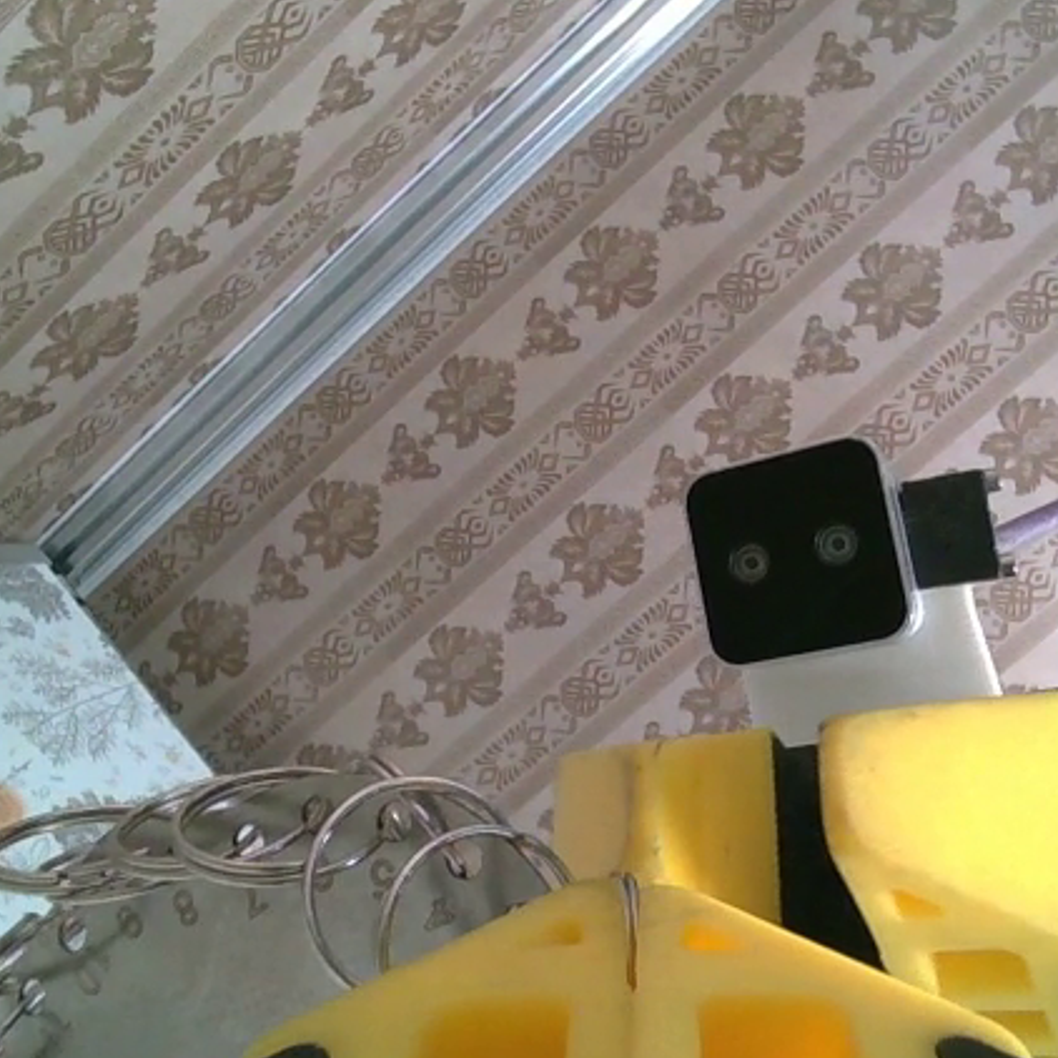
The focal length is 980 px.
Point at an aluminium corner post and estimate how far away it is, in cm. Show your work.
Pixel: (379, 274)
Endpoints: (360, 229), (415, 287)
Apparent size = sqrt((415 - 360)^2 + (287 - 229)^2) = 80 px
Physical size: about 5.4 cm
Distance from the camera = focal length * physical size / apparent size = 980 * 5.4 / 80 = 66.2 cm
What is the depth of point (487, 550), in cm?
70.7
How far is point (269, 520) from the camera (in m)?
0.728
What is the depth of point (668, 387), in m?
0.688
